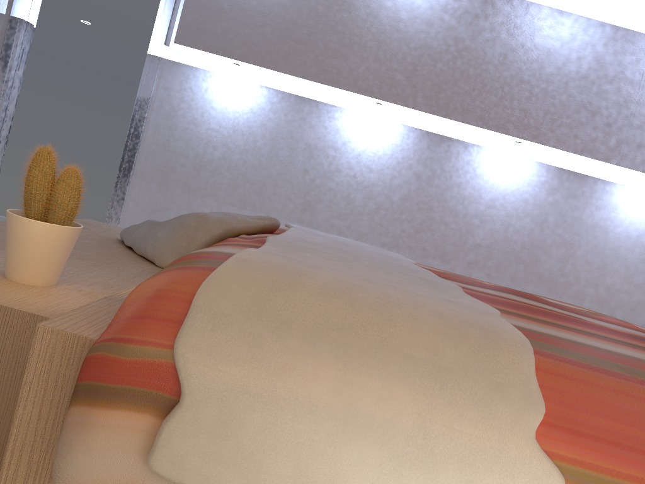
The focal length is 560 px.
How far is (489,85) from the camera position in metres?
3.51

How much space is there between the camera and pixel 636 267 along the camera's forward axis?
379cm

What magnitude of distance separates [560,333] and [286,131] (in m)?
2.90

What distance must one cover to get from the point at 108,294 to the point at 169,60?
289 cm

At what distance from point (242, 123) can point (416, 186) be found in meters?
1.24

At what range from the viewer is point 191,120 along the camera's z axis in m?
3.73

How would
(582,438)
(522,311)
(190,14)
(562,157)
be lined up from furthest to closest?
(562,157) → (190,14) → (522,311) → (582,438)

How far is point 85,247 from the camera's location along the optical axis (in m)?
1.70

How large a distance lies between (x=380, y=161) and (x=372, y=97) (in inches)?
17.6

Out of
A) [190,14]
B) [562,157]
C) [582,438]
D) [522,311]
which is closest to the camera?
[582,438]

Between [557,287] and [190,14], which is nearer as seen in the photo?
[190,14]

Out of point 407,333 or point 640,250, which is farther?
point 640,250

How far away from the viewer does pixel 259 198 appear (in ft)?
12.3

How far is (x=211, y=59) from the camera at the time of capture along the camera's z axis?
3657 millimetres

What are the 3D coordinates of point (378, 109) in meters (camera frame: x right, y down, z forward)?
(0.38, -0.88, 3.73)

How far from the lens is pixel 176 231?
69.2 inches

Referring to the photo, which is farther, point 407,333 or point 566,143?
point 566,143

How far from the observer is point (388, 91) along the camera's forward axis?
138 inches

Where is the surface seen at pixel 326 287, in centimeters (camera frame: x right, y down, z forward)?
(1, 7, 81)

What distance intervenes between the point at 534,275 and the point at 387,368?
3365mm

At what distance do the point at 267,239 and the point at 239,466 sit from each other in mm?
607

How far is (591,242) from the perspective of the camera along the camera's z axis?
3784 mm

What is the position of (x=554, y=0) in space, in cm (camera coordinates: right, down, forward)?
(145, -150, 348)
